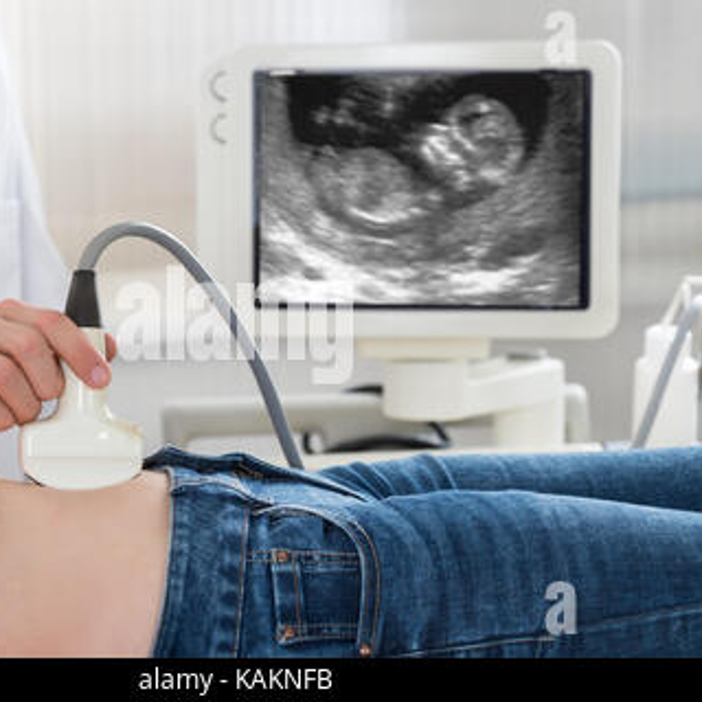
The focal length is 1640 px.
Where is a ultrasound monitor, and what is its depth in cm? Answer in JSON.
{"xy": [420, 187], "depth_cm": 137.3}
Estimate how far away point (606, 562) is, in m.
0.998
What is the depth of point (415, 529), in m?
1.004
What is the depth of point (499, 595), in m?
0.985
